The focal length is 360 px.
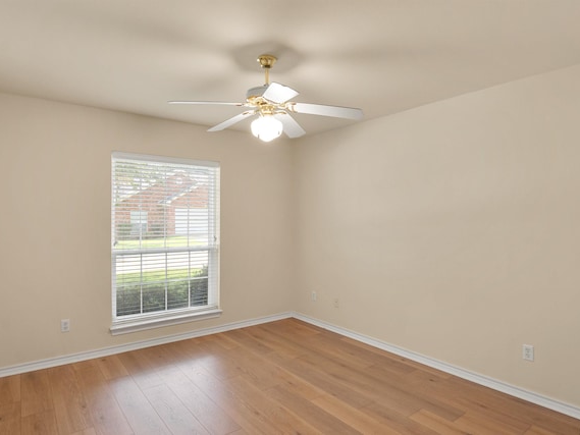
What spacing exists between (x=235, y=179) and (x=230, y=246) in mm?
838

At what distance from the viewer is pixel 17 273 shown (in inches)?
126

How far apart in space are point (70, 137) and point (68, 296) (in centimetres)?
154

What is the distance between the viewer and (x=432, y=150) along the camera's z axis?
11.3 ft

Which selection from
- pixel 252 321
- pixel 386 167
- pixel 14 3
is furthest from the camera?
pixel 252 321

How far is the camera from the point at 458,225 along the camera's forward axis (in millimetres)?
3244

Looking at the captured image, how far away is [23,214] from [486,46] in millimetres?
3907

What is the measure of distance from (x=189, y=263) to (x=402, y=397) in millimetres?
2687

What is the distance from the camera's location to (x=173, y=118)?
12.9 ft

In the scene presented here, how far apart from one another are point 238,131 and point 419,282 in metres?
2.78

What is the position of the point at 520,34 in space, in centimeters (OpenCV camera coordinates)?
(136, -108, 211)

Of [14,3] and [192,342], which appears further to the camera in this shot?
[192,342]

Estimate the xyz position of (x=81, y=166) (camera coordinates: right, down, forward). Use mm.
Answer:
(-2041, -498, 3489)

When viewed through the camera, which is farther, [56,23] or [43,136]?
[43,136]

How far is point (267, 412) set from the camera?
261 centimetres

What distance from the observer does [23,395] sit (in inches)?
110

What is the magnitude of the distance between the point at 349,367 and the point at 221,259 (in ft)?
6.46

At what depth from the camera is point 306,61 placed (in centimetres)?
249

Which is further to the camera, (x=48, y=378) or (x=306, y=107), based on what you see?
(x=48, y=378)

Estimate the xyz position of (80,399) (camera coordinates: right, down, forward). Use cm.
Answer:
(-162, 141, 276)

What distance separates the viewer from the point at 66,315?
342cm

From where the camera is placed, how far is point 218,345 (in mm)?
3921

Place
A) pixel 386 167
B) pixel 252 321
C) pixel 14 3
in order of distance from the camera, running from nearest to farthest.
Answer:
pixel 14 3, pixel 386 167, pixel 252 321
